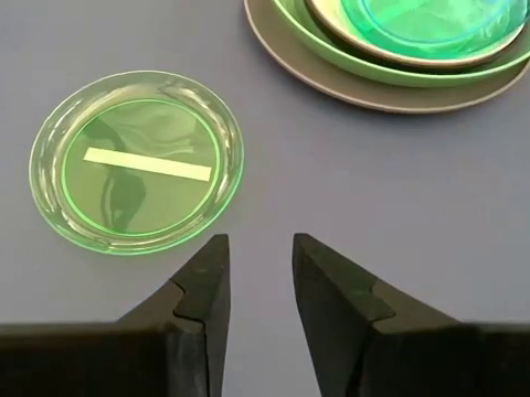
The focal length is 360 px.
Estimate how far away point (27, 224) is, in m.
0.254
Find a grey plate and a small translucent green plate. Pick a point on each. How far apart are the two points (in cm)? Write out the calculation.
Grey plate: at (375, 95), depth ≈ 28.6 cm
Small translucent green plate: at (135, 161), depth ≈ 27.6 cm
Offset across the image ≈ 19.7 cm
Depth offset = 28.6 - 27.6 = 1.0 cm
Straight-line distance = sqrt(offset across the image^2 + depth offset^2) = sqrt(19.7^2 + 1.0^2) = 19.7 cm
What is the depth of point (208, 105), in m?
0.298
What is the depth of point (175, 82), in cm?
31.0
